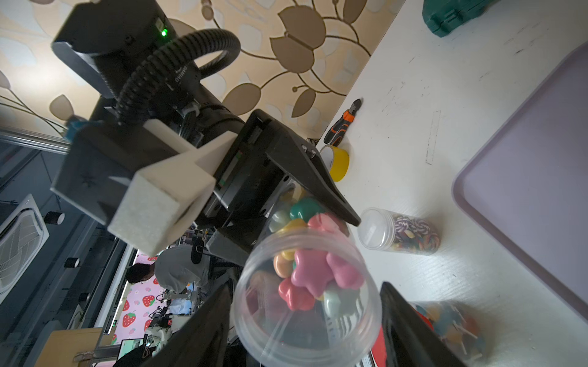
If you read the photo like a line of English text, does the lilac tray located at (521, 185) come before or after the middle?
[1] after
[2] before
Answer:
[1]
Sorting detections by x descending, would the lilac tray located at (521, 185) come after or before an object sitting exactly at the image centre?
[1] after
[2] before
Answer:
[2]
